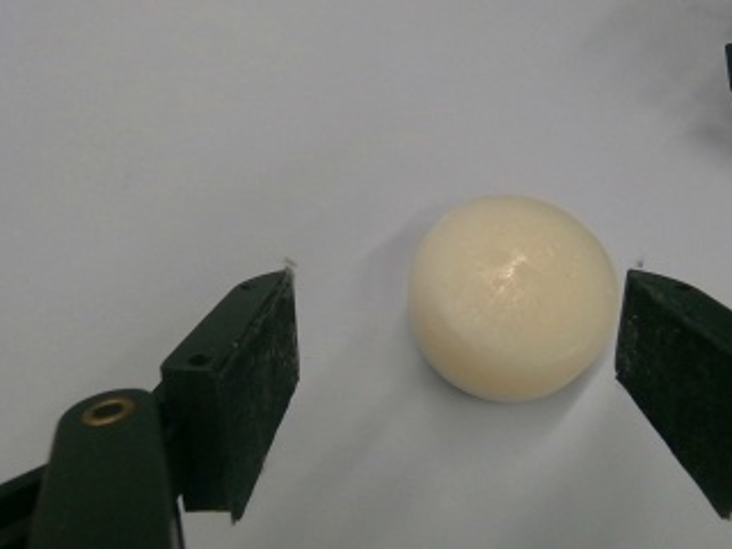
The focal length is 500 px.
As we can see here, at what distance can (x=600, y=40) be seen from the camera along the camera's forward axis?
0.263m

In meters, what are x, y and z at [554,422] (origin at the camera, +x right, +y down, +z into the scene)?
(0.063, 0.049, 0.161)

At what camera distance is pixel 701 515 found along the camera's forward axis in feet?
0.475

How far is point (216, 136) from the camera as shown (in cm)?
22.9

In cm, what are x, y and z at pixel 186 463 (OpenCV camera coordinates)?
(-2.5, 2.6, 7.1)

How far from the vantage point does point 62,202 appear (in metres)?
0.211

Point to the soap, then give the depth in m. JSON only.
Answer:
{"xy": [513, 296], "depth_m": 0.145}

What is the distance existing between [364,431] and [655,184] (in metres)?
0.166

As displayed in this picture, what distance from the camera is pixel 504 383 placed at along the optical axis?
0.468 ft

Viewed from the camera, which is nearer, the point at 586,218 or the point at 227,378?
the point at 227,378

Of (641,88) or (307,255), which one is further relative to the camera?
(641,88)

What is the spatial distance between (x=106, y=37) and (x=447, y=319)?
239mm

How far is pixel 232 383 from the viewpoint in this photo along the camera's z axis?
72 millimetres

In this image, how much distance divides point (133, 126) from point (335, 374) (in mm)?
151

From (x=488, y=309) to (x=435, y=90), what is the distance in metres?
0.142

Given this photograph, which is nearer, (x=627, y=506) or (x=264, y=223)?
(x=627, y=506)

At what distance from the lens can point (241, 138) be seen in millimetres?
228

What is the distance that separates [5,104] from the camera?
0.241 meters
